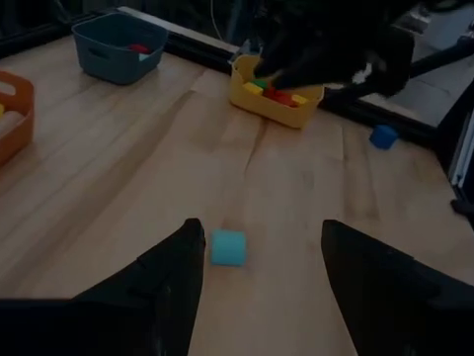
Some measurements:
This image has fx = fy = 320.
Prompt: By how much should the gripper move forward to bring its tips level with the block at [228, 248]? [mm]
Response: About 156 mm along the axis.

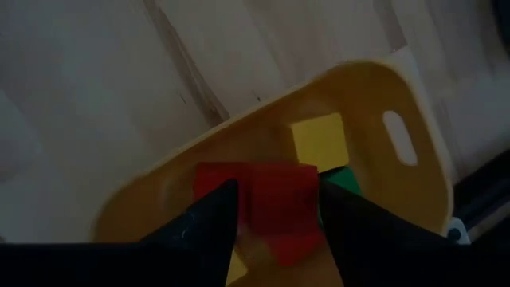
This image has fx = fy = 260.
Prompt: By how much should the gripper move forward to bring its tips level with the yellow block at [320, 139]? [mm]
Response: About 36 mm along the axis.

